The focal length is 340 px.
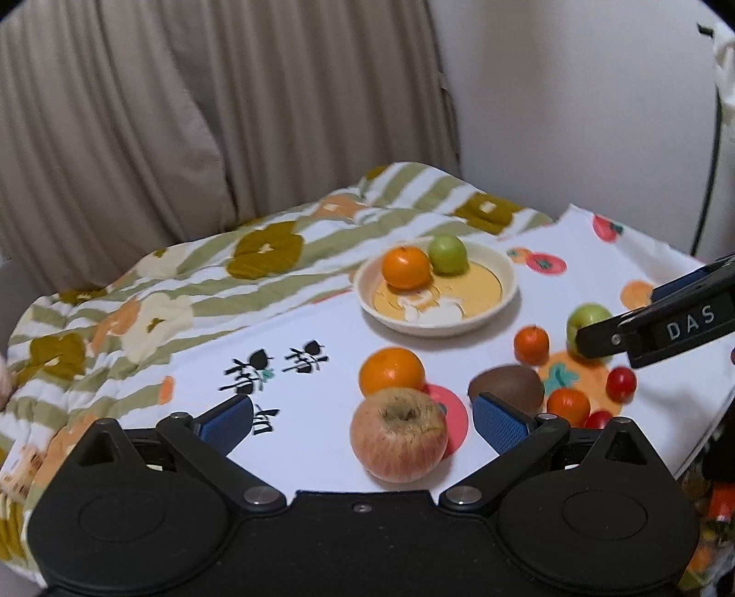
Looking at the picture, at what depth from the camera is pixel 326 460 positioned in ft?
0.90

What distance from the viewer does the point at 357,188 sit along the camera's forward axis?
53.89 inches

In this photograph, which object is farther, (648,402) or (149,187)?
(149,187)

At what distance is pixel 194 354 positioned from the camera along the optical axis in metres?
0.43

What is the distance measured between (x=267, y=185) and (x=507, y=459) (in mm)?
1424

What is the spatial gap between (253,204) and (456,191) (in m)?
0.79

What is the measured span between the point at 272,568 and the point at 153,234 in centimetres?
147.5

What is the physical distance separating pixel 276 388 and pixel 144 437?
275 mm

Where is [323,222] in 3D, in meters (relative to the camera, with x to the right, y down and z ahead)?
(-0.117, -0.288, 0.989)

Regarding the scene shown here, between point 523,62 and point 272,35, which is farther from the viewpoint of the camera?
point 272,35

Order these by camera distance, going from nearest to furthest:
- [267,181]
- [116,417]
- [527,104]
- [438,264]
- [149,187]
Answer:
1. [438,264]
2. [116,417]
3. [527,104]
4. [149,187]
5. [267,181]

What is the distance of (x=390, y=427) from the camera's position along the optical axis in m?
0.22

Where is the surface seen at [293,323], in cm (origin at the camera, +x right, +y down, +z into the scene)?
(-8.9, 0.5, 44.2)

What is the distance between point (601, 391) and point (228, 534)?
1.078ft

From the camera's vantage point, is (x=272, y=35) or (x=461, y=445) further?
(x=272, y=35)

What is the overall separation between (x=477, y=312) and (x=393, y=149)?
1295mm

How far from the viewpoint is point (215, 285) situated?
0.94m

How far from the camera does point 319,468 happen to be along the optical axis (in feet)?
0.88

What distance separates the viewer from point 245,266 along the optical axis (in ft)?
3.24

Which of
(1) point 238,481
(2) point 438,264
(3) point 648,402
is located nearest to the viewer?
(1) point 238,481

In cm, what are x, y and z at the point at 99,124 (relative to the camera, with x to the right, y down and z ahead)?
(-101.1, -74.9, 85.8)

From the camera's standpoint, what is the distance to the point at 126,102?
2.794ft

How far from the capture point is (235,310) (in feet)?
2.75
